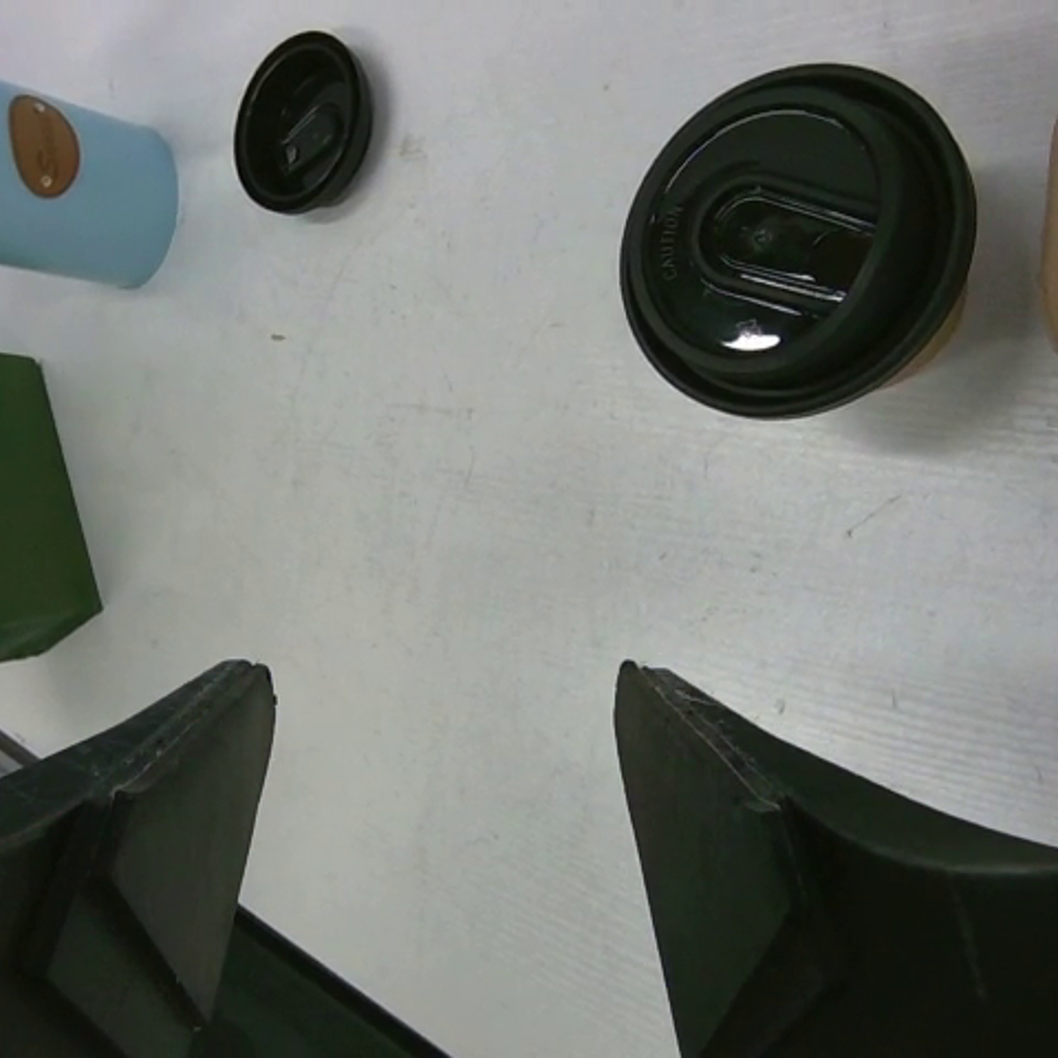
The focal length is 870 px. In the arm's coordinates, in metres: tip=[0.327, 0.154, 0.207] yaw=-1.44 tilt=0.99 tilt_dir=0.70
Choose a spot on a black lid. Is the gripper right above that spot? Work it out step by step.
Black lid: pixel (305, 111)
Going straight down, the gripper lands at: (802, 544)
Offset right in the image ≈ -0.265 m
Offset up in the image ≈ 0.212 m
Image right, in the arm's axes = (cos(yaw), sin(yaw)) = (cos(-1.44), sin(-1.44)) = (0.130, -0.991)
Image up, in the arm's axes = (-sin(yaw), cos(yaw)) = (0.991, 0.130)
Move = offset right × image right + offset up × image up = -0.265 × (0.130, -0.991) + 0.212 × (0.991, 0.130) = (0.176, 0.290) m
Goal = tip + move = (0.327, 0.154) + (0.176, 0.290) = (0.503, 0.444) m
Length of the move = √(0.176² + 0.290²) = 0.339 m
Lined up (within 0.02 m)? 0.339 ≥ 0.02, so no
